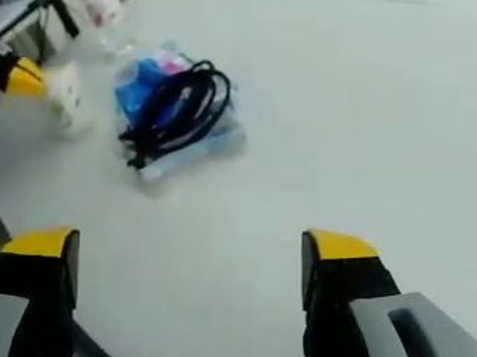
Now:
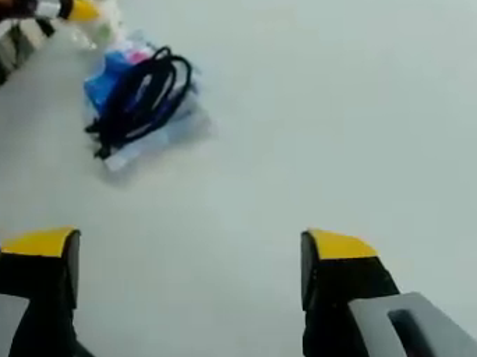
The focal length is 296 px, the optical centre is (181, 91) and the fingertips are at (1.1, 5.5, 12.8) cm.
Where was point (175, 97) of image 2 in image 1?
[214, 112]
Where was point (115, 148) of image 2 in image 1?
[150, 158]
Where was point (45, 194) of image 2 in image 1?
[70, 198]
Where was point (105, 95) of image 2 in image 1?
[138, 103]
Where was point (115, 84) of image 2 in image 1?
[149, 93]
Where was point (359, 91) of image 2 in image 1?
[386, 115]
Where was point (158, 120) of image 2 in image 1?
[196, 133]
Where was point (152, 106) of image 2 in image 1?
[191, 120]
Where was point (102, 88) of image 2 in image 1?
[135, 96]
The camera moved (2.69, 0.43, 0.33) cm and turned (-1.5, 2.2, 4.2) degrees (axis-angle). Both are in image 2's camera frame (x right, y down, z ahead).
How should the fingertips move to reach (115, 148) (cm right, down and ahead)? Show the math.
Match in image 1: (150, 158)
Lens distortion: too large to triangulate
Estimated depth ≈ 26.3 cm
Right of the camera ≈ -6.1 cm
Down from the camera ≈ 5.2 cm
From the fingertips = (right, down, depth) - fingertips = (-6.1, 5.2, 26.3) - (1.1, 5.5, 12.8) = (-7.2, -0.3, 13.5) cm
Is that point where the fingertips would close? no
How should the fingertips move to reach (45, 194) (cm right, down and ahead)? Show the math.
Match in image 1: (70, 198)
Lens distortion: too large to triangulate
Estimated depth ≈ 28.5 cm
Right of the camera ≈ -14.9 cm
Down from the camera ≈ 11.3 cm
From the fingertips = (right, down, depth) - fingertips = (-14.9, 11.3, 28.5) - (1.1, 5.5, 12.8) = (-16.0, 5.8, 15.7) cm
Is that point where the fingertips would close? no
